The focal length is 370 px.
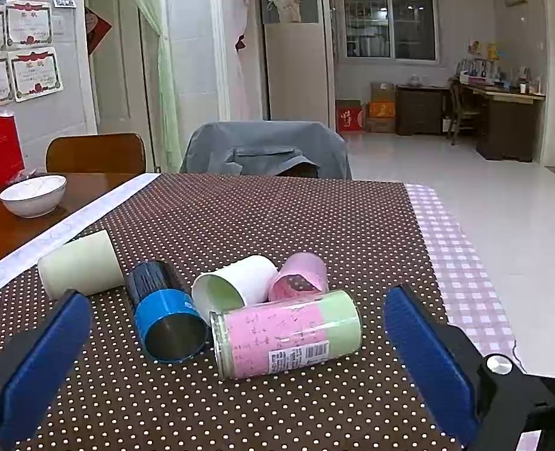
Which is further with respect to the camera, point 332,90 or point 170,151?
point 332,90

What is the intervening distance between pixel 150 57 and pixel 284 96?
1.860 meters

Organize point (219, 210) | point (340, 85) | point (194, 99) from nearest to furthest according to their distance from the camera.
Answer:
point (219, 210) → point (194, 99) → point (340, 85)

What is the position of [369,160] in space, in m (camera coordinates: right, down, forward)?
(0.906, -0.618, 3.474)

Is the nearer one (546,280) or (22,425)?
(22,425)

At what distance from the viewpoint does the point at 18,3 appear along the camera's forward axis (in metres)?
0.971

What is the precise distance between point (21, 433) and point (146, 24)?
103.24 inches

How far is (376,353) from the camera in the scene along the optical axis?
34.9cm

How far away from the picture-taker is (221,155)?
1100 millimetres

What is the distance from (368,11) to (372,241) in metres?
4.782

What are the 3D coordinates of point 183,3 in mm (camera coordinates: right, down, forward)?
(-609, -1499, 2112)

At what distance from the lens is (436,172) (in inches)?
120.13

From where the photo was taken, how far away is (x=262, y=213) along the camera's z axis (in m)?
0.673

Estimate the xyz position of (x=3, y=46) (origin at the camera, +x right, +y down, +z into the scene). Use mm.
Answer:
(-1007, -647, 963)

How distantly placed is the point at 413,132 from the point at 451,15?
1754 millimetres

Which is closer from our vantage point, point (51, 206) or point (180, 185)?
point (51, 206)

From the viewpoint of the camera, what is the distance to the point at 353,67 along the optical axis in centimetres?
458.9

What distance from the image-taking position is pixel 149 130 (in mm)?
2444

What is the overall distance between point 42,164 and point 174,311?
1.348m

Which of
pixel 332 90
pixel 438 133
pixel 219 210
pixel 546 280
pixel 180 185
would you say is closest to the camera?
pixel 219 210

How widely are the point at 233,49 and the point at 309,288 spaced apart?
253.7cm

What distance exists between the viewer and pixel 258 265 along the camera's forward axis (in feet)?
1.358

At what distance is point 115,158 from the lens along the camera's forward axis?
1.071 m
